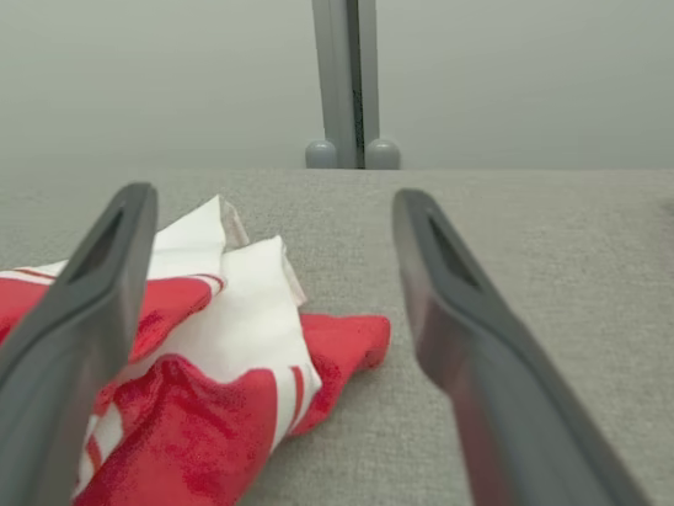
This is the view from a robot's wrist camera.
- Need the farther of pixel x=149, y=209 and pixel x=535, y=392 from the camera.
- Pixel x=149, y=209.
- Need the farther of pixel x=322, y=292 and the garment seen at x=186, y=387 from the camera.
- Pixel x=322, y=292.
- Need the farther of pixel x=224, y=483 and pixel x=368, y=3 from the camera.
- Pixel x=368, y=3.
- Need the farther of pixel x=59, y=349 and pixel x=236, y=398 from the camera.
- Pixel x=236, y=398.
